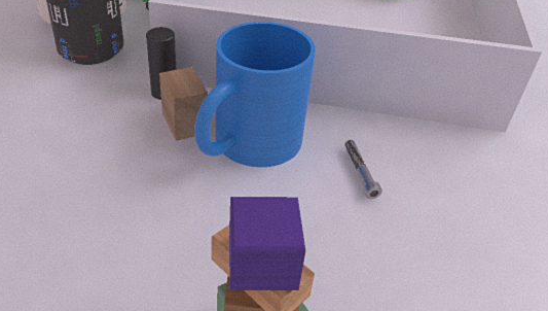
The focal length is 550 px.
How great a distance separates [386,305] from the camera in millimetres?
334

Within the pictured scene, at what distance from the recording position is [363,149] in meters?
0.439

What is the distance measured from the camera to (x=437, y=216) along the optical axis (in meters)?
0.392

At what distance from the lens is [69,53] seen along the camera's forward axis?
48.7 cm

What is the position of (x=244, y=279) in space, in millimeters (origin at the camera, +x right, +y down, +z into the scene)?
(-13, 52, 230)

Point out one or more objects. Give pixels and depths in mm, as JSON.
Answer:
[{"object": "bolt", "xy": [363, 171], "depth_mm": 406}, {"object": "block", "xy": [265, 243], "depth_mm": 219}]

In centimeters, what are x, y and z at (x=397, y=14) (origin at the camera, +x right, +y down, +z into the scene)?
(13.1, -15.0, 60.6)

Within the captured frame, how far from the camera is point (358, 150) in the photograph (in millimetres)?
423

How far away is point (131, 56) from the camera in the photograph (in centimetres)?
51.7

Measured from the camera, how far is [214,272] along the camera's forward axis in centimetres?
34.1

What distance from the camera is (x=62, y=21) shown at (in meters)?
0.466
